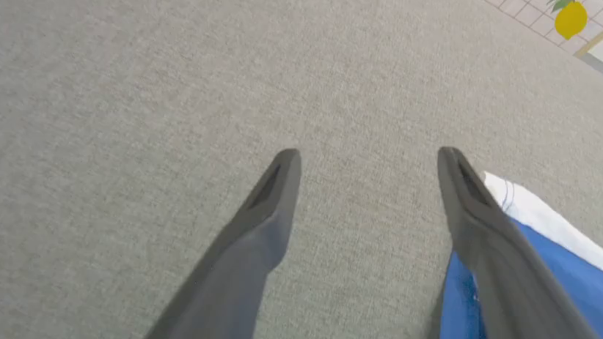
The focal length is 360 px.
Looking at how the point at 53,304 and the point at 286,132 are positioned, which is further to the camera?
the point at 286,132

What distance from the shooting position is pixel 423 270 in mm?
201

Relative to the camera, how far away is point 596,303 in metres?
0.21

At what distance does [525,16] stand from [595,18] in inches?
6.17

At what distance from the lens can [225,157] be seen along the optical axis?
7.96 inches

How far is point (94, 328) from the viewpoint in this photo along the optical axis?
6.44 inches

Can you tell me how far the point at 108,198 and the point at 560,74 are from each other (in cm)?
40.1

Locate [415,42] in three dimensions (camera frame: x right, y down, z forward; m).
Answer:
(0.094, -0.106, 0.282)

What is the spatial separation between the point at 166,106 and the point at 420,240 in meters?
0.16

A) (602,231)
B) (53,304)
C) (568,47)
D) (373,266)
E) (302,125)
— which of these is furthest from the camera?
(568,47)

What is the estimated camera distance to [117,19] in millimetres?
229

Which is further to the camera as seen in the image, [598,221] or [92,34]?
[598,221]

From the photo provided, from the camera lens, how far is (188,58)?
8.84 inches

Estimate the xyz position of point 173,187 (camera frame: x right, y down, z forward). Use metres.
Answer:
(-0.063, 0.008, 0.191)

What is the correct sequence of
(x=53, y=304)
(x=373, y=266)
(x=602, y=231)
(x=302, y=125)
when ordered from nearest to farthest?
(x=53, y=304) < (x=373, y=266) < (x=302, y=125) < (x=602, y=231)

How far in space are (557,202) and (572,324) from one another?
0.23m

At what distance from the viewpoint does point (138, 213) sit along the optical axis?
18.3 cm

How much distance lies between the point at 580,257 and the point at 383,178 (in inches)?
5.92

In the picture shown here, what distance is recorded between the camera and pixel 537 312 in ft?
0.21

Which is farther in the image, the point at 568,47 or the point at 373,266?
the point at 568,47

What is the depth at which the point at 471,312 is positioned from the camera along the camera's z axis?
0.19 metres

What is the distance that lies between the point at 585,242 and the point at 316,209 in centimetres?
19.3

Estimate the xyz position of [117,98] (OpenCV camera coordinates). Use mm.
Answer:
(-98, -39, 205)
